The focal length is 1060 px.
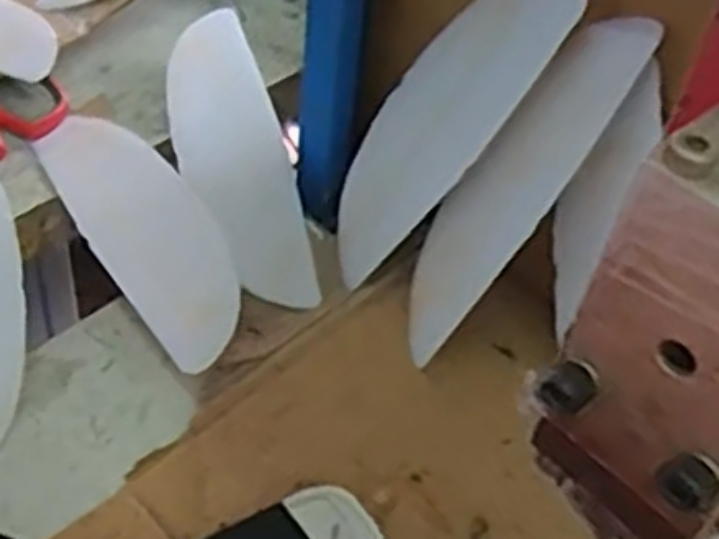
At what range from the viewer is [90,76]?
669mm

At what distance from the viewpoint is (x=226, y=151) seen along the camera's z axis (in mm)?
651

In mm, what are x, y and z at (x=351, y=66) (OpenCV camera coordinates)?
(-5, -116, 612)

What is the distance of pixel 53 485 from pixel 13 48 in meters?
0.289

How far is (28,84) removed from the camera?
64.2cm

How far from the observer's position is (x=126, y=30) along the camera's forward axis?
0.698m

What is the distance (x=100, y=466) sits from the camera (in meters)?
0.549

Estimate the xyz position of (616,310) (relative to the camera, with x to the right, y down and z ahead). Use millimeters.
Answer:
(40, 6, 183)

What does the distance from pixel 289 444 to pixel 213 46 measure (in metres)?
0.269

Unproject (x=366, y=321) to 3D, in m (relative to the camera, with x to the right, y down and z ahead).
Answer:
(0.002, 0.030, 0.627)

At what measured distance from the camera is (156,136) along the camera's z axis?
652 mm

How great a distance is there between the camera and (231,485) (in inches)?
21.35

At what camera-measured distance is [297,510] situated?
1.689ft

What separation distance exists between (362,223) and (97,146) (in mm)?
168

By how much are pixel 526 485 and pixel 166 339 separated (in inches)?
7.68

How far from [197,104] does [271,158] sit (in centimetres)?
5.8

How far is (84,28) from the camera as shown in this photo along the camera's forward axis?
68.4 centimetres

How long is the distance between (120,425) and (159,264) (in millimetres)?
90
